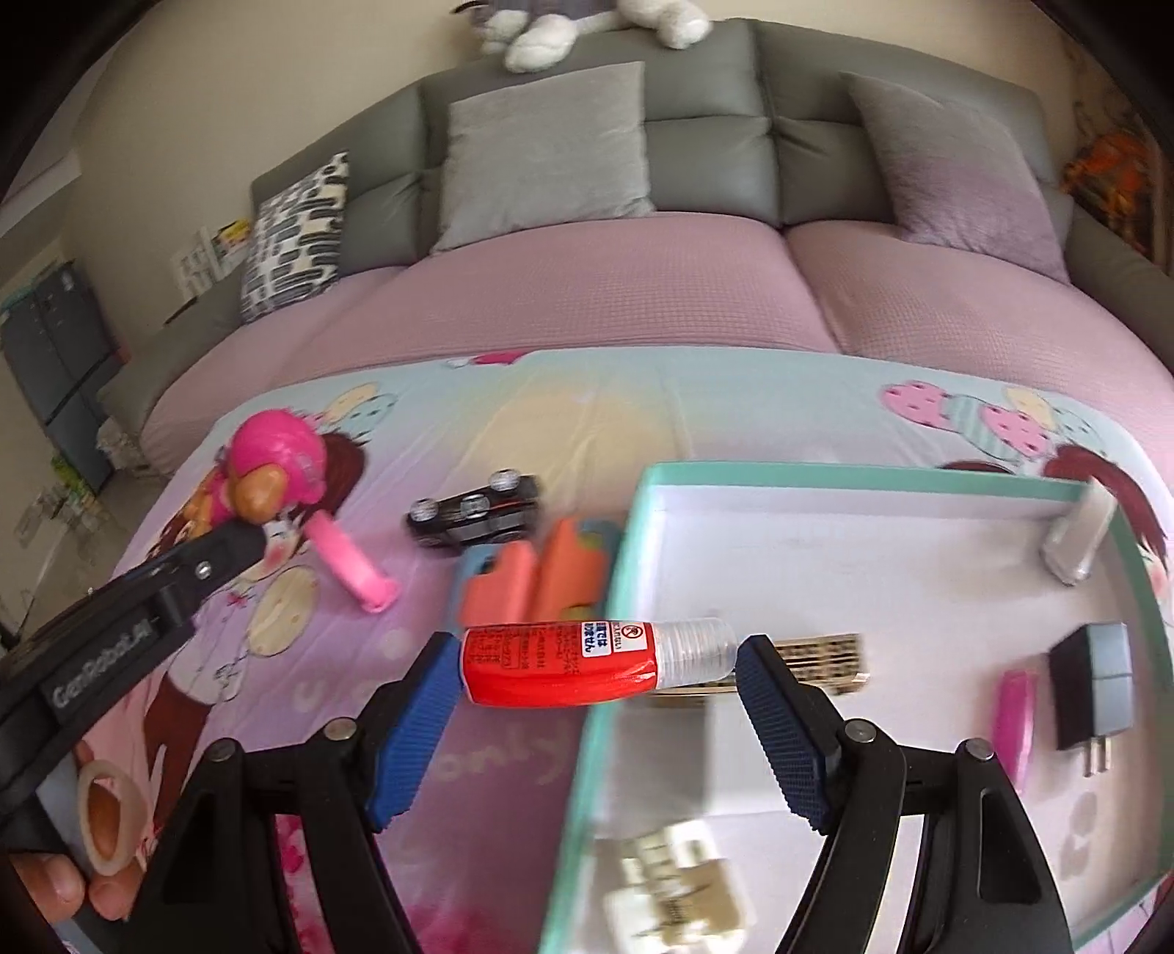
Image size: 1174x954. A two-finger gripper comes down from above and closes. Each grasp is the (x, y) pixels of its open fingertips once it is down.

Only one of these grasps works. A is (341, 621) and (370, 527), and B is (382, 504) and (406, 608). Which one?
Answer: A

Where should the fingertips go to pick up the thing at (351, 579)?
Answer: [[333, 595], [380, 544]]

